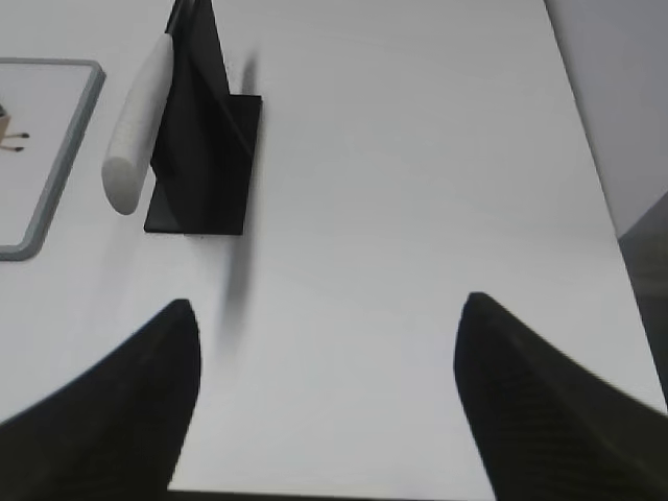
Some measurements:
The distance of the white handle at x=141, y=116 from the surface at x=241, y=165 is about 6.5 inches.
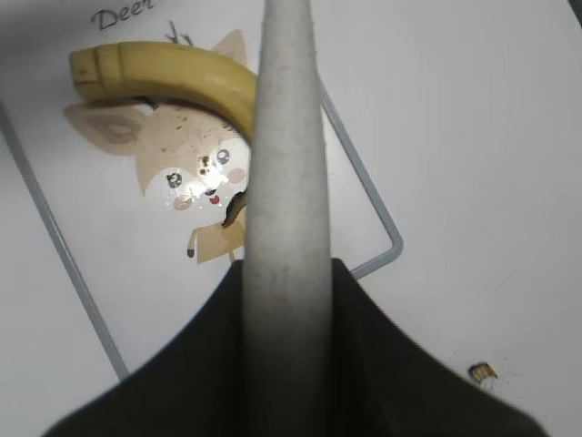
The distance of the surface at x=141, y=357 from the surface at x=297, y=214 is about 11.0 inches.
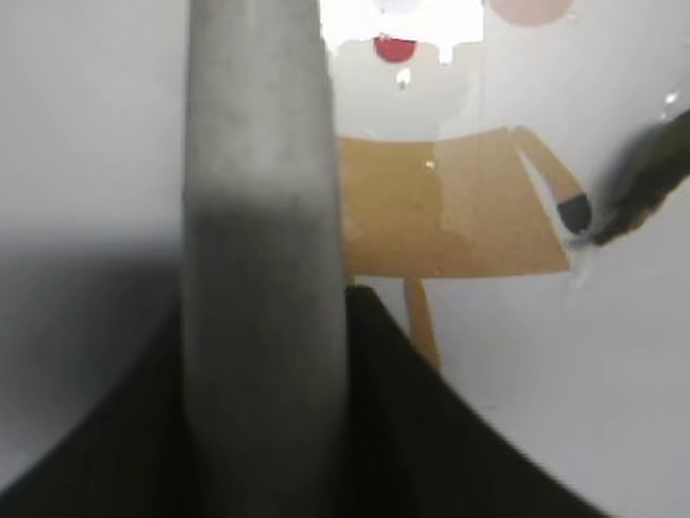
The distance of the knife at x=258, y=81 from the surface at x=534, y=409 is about 3.2 inches.
